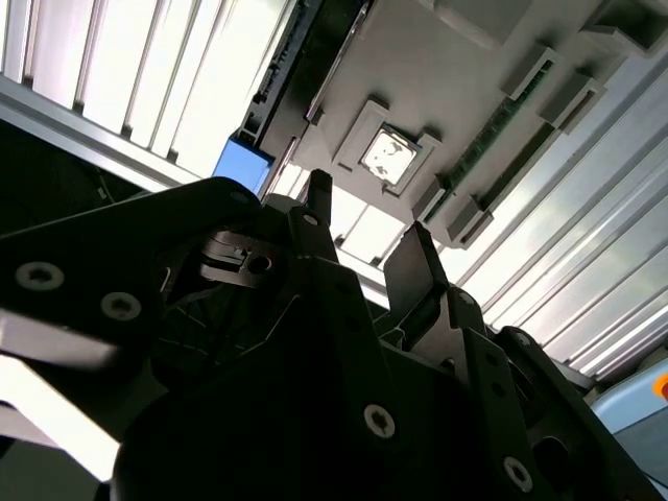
The spot at 236,31 or the spot at 165,194, which one's closer?
spot at 165,194
Could you estimate how far the spot at 378,68 is from the camera in millimeters? Digits only.
288
Is the distance from the camera to the spot at 347,391 smaller than the distance from the camera to the spot at 258,36? (Y/N)
Y
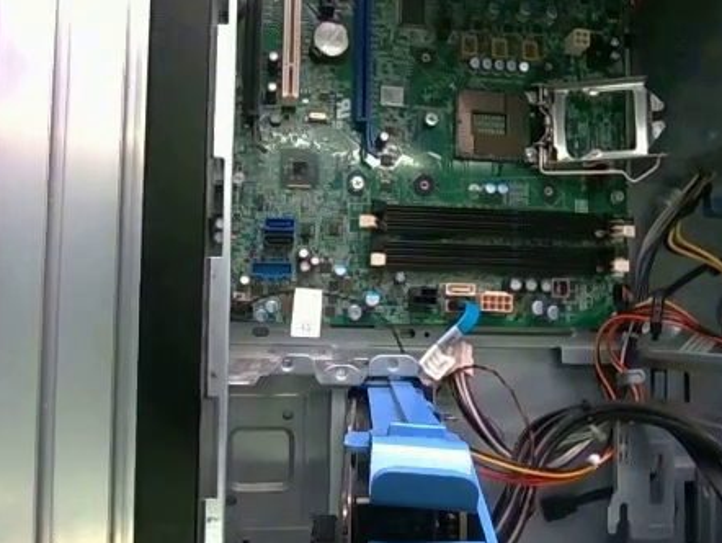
Could you estimate how far the spot at 650,437 is from the camera in millimeters? Digits only.
335
